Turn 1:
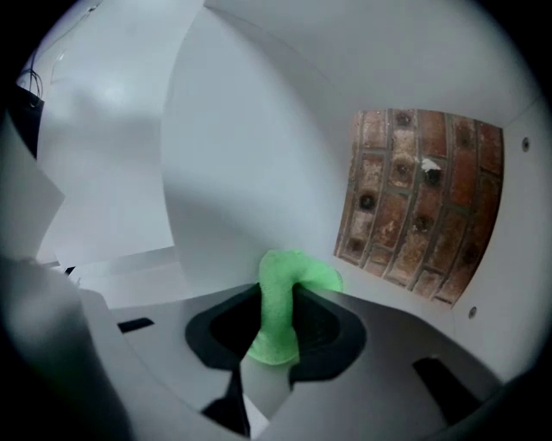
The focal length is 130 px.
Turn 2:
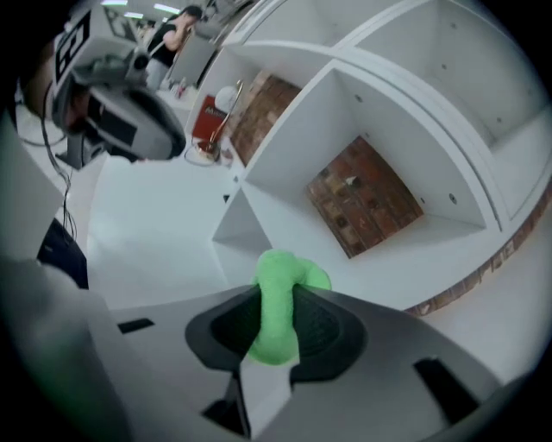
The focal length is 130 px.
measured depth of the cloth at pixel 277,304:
8.7cm
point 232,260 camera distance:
38.8cm
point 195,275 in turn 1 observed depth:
7.6cm
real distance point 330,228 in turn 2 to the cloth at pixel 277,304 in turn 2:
40.6cm
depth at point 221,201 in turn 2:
52.1cm
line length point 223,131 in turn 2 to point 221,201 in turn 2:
54.4cm
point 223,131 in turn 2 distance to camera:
71.2cm
